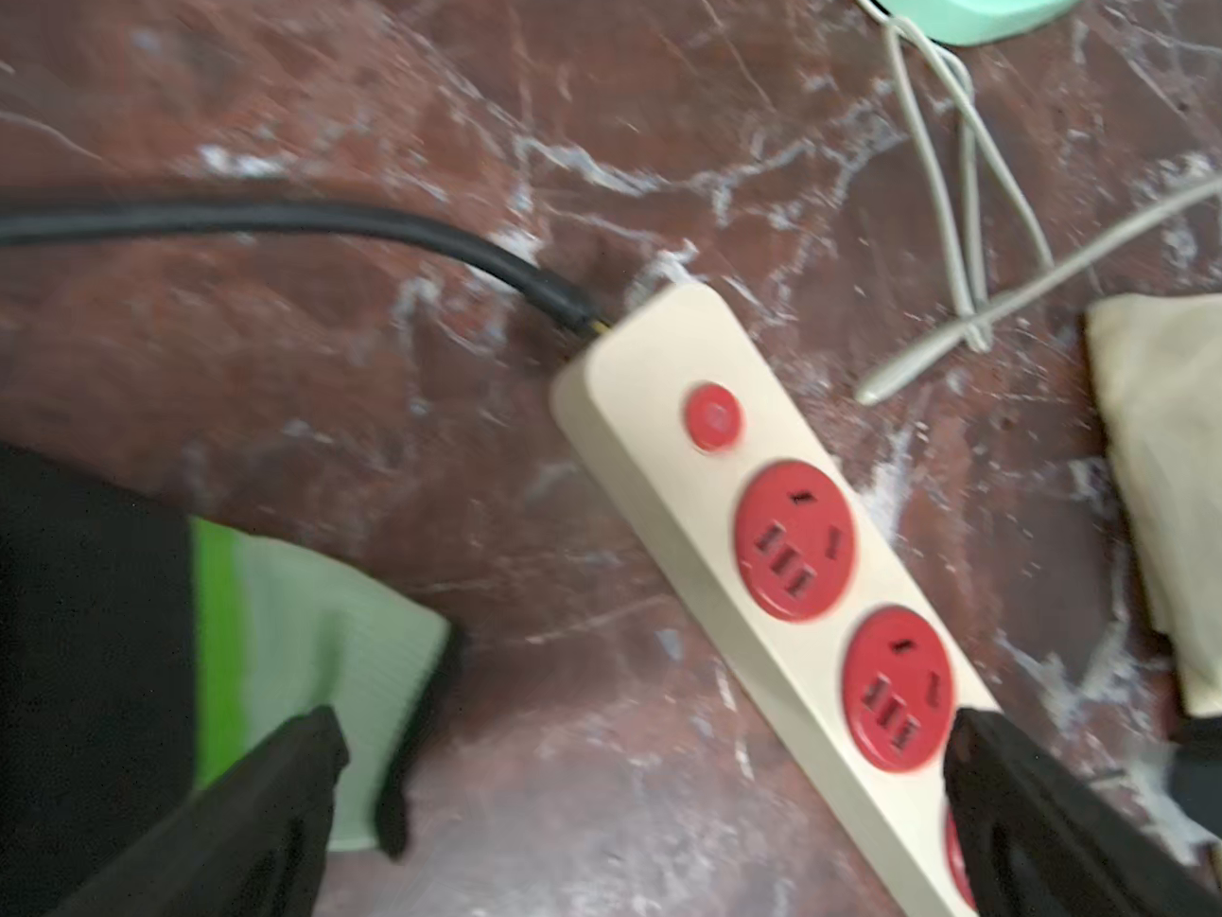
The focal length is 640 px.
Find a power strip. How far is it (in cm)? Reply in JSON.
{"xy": [674, 410], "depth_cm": 15.3}
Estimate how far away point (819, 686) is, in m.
0.15
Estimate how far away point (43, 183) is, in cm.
13.7
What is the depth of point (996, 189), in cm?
26.9
